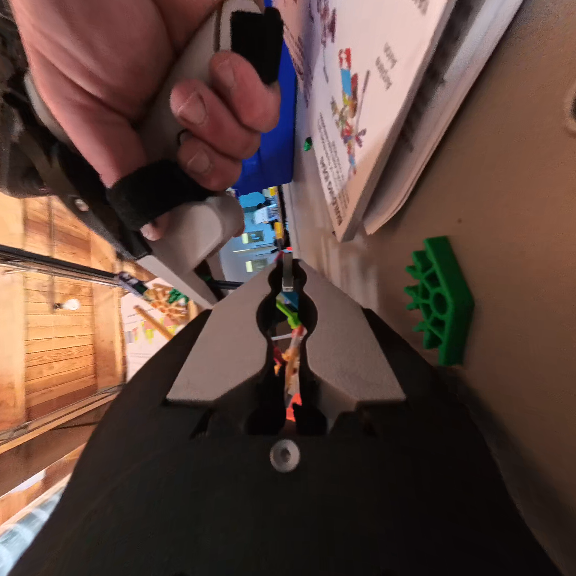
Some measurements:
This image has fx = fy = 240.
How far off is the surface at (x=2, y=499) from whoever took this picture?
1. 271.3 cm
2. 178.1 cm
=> 2
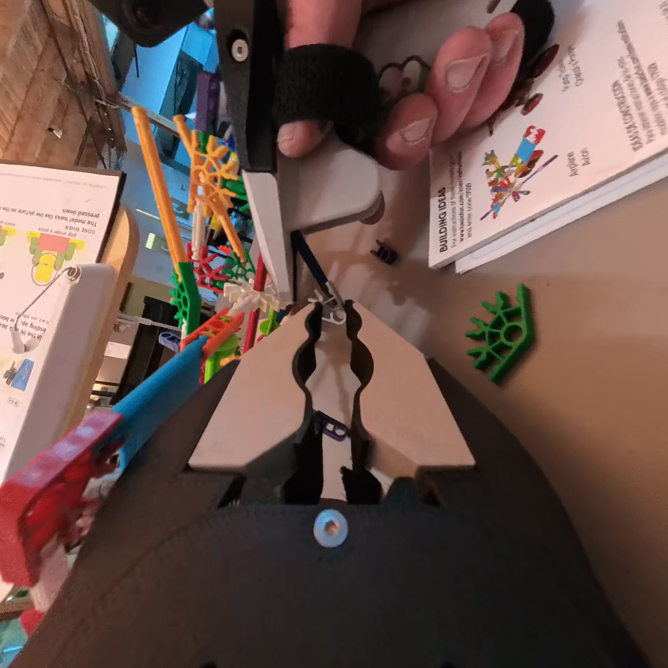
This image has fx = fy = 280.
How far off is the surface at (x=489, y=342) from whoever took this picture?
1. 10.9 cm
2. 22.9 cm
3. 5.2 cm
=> 1
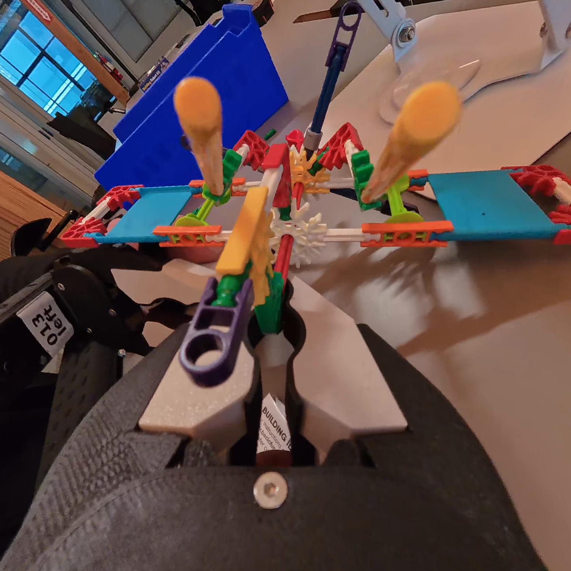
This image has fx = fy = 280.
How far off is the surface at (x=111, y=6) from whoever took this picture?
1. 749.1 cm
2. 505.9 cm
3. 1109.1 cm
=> 2
